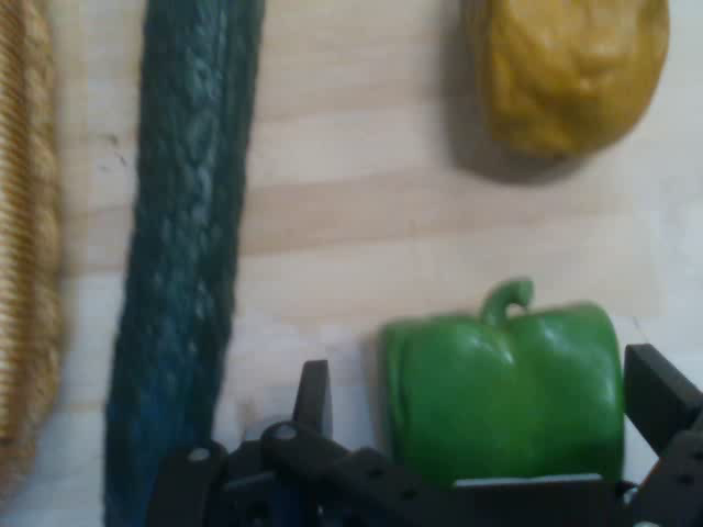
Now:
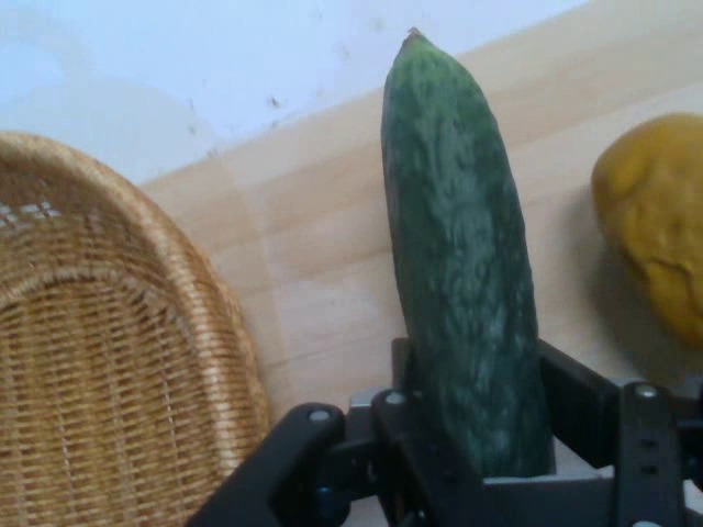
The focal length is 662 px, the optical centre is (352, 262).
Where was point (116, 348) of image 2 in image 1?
out of view
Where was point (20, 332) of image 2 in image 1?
out of view
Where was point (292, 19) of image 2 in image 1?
out of view
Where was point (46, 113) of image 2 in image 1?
out of view
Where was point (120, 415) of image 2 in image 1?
out of view
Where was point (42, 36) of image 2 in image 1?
out of view
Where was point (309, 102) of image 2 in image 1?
out of view
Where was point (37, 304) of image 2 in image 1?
out of view
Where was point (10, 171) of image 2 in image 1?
out of view
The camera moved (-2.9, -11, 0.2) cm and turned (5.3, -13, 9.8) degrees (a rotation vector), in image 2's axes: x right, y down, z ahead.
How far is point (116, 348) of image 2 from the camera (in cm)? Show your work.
Same point in image 1: out of view, so can't triangulate
Estimated depth ≈ 30.4 cm
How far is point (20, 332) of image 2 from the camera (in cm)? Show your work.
Same point in image 1: out of view, so can't triangulate
Estimated depth ≈ 32.3 cm
